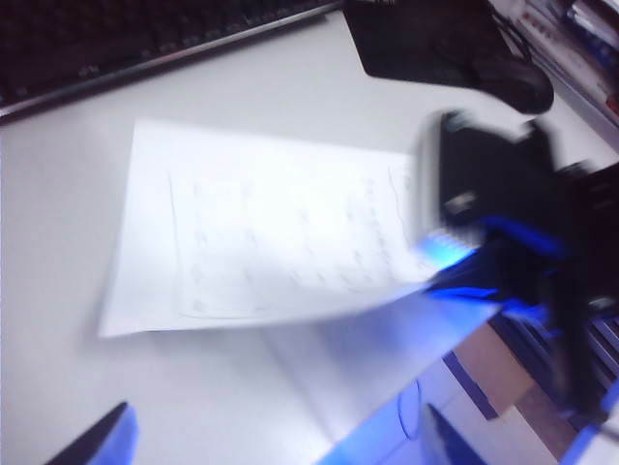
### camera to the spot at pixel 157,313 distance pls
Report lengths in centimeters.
28.2 centimeters

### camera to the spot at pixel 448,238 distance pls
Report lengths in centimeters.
18.9 centimeters

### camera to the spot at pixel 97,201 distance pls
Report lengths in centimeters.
31.1 centimeters

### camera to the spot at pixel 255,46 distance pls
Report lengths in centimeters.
45.8 centimeters

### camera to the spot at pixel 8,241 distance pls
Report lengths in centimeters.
27.8 centimeters

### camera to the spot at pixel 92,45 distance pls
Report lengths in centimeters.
34.3 centimeters

